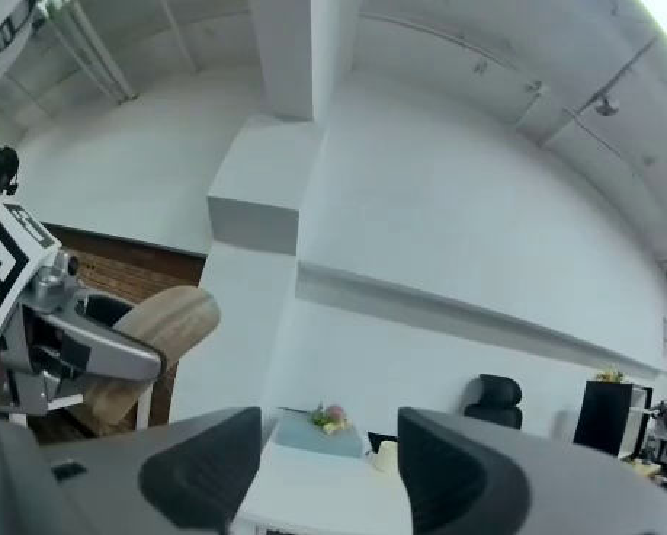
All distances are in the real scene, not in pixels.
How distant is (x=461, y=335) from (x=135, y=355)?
4.329ft

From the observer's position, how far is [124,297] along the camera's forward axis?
3.359 feet

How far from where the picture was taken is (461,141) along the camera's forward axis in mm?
1283

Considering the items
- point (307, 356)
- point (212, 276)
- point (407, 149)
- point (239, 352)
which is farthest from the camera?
point (407, 149)

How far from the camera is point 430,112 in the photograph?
4.410 ft

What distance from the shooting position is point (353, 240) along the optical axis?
100.0cm

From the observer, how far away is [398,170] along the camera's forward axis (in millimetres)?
1145

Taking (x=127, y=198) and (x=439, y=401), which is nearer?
(x=439, y=401)

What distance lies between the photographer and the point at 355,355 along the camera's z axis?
1.01 meters

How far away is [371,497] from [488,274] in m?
1.10

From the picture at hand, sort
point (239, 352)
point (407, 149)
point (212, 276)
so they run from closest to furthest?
point (239, 352) → point (212, 276) → point (407, 149)

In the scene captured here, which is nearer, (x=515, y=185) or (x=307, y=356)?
(x=307, y=356)

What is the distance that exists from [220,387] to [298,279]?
620mm

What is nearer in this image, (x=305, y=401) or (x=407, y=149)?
(x=305, y=401)

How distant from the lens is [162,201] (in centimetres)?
106.8

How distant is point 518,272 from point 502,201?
450 millimetres

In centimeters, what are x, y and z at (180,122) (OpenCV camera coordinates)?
(-107.1, -108.3, 126.5)

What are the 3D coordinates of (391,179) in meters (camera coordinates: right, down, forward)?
(0.304, -0.465, 1.122)

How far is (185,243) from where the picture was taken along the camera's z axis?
3.274ft

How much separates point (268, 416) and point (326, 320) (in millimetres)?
541

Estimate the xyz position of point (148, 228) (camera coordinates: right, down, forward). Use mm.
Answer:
(-1030, -249, 1014)

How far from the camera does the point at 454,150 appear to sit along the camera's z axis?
1.25 metres

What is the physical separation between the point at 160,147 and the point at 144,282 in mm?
933
